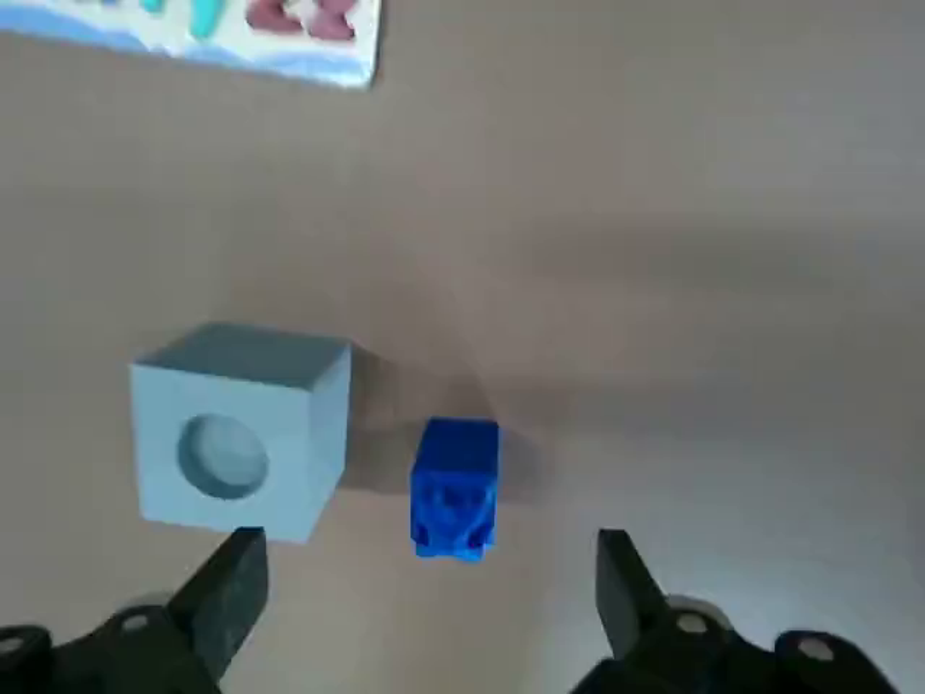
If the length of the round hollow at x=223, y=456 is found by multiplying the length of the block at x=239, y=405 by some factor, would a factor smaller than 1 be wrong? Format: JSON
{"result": "no"}

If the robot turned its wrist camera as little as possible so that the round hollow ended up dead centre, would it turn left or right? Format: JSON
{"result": "left"}

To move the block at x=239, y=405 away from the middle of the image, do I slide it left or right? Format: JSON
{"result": "left"}

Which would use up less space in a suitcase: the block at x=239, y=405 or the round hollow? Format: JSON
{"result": "the round hollow"}

